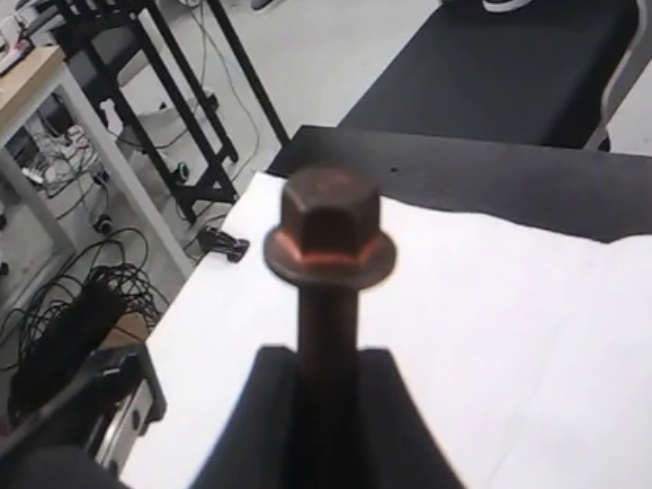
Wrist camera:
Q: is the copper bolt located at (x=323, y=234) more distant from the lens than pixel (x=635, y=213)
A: No
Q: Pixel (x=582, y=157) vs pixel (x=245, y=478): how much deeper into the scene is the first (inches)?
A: 16.2
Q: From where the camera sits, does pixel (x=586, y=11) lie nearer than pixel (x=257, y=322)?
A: No
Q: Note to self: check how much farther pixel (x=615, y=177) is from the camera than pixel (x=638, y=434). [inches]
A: 4.4
